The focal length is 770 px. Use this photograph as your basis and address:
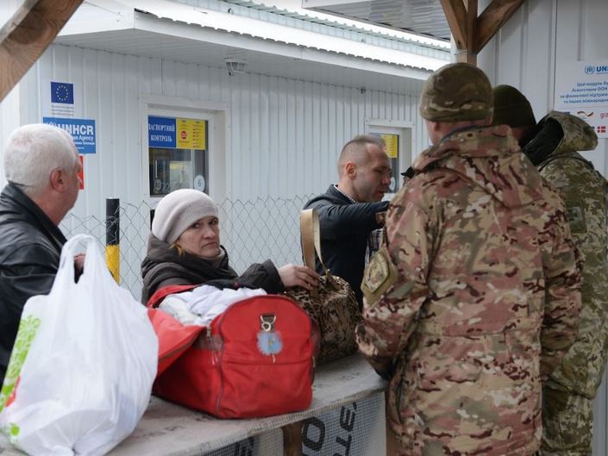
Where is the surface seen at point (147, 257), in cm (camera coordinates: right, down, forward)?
(-59, 11, 290)

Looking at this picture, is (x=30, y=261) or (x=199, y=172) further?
(x=199, y=172)

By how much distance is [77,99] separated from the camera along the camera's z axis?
21.7 ft

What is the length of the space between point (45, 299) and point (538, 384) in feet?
5.34

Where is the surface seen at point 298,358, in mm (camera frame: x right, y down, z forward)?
(-16, 399, 2371)

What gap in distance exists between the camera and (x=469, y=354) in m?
2.46

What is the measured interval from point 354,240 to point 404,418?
123 centimetres

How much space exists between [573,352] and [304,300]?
3.92 ft

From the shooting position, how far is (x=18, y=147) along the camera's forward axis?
2644 millimetres

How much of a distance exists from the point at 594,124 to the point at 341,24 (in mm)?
4897

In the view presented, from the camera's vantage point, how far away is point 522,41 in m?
4.35

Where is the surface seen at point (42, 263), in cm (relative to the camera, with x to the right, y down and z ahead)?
(-83, 11, 247)

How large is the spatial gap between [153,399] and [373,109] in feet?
26.7

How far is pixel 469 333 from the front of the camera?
2465 mm

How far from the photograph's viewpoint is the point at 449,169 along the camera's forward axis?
8.22 feet

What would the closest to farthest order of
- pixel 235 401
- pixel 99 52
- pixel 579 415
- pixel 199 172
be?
pixel 235 401
pixel 579 415
pixel 99 52
pixel 199 172

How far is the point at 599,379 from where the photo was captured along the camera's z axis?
11.0ft

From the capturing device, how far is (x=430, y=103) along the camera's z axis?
256 cm

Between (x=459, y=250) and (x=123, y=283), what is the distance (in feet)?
16.7

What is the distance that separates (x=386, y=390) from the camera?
280 centimetres

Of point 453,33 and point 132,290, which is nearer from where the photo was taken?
point 453,33

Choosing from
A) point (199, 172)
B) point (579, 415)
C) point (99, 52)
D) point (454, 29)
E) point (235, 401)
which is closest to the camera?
point (235, 401)

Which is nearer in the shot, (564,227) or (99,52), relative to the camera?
(564,227)
